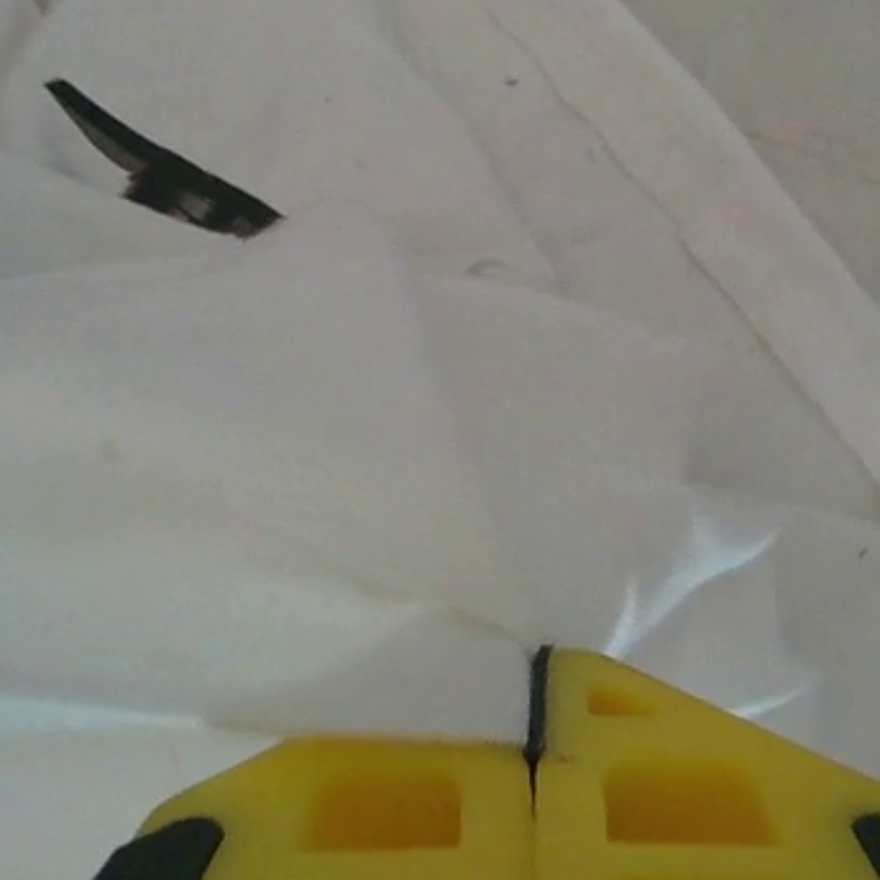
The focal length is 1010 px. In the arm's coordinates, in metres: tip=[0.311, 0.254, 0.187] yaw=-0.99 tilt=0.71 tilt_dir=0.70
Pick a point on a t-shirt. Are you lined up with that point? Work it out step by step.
T-shirt: pixel (351, 175)
Where the gripper would land if lowered straight down: (599, 631)
Error right in the picture ≈ -0.065 m
Error up in the picture ≈ 0.123 m
Picture right, in the arm's axes = (cos(yaw), sin(yaw)) = (cos(-0.99), sin(-0.99)) = (0.549, -0.836)
Picture up, in the arm's axes = (-sin(yaw), cos(yaw)) = (0.836, 0.549)
Move = error right × picture right + error up × picture up = -0.065 × (0.549, -0.836) + 0.123 × (0.836, 0.549) = (0.067, 0.122) m
New position = tip + move = (0.311, 0.254) + (0.067, 0.122) = (0.378, 0.376) m
Distance to move = √(0.067² + 0.122²) = 0.139 m
Lined up (within 0.02 m)? 0.139 ≥ 0.02, so no
